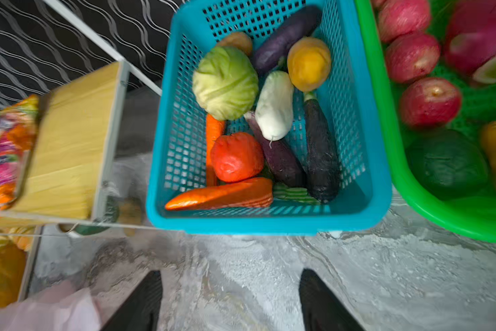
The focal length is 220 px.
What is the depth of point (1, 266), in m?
0.468
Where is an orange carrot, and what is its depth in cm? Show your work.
Location: (222, 194)
Edge pixels: (179, 195), (272, 191)
Apparent size = sqrt((272 - 179)^2 + (195 - 191)^2) = 93 px
Actual size ≈ 11.9 cm
Distance = focal length * actual size / apparent size = 220 * 11.9 / 93 = 28.2 cm
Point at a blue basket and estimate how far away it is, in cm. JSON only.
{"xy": [267, 226], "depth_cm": 21.6}
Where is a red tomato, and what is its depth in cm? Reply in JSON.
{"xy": [235, 156], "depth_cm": 28.8}
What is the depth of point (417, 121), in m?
0.246
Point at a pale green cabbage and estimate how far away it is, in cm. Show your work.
Location: (225, 82)
Edge pixels: (202, 108), (249, 60)
Apparent size = sqrt((249 - 202)^2 + (108 - 60)^2) = 67 px
Actual size ≈ 9.2 cm
Distance = focal length * actual size / apparent size = 220 * 9.2 / 67 = 30.2 cm
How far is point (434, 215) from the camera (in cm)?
17.5
